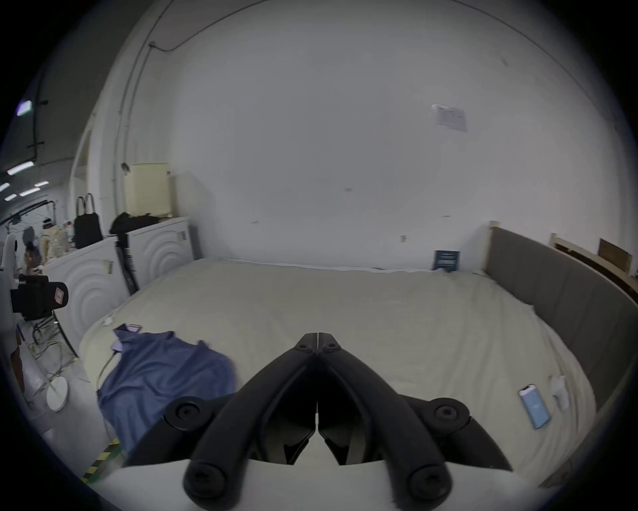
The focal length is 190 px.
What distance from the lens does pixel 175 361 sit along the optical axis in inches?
15.43

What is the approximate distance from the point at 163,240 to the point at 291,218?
94.1 cm

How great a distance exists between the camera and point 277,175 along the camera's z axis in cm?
112.6

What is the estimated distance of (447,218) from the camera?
96.6 centimetres

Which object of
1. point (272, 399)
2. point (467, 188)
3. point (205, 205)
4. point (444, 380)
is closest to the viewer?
point (272, 399)

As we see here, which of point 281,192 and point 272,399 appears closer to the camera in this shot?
point 272,399

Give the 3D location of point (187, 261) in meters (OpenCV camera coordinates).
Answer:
(-1.044, 0.048, 1.263)

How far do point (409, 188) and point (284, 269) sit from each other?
0.865m

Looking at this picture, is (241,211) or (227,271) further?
(241,211)

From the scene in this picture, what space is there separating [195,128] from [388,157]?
1544mm

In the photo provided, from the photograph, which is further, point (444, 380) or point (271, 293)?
point (271, 293)

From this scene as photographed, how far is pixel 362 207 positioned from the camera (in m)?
1.072

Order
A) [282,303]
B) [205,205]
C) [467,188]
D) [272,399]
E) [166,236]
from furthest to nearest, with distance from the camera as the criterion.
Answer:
1. [205,205]
2. [166,236]
3. [467,188]
4. [282,303]
5. [272,399]

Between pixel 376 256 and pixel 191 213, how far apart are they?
153.6 cm

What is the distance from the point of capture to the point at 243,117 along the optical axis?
103.9 centimetres

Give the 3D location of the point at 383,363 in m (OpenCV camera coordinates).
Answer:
(0.170, 0.280, 0.425)

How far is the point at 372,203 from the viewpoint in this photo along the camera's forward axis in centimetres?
105.3

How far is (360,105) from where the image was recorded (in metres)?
0.878

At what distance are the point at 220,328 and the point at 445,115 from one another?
1.576 metres

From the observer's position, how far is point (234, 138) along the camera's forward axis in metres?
1.101

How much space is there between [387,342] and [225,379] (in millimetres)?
457

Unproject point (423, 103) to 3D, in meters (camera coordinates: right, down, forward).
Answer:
(0.633, -0.917, 0.777)

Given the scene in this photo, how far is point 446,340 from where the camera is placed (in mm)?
458
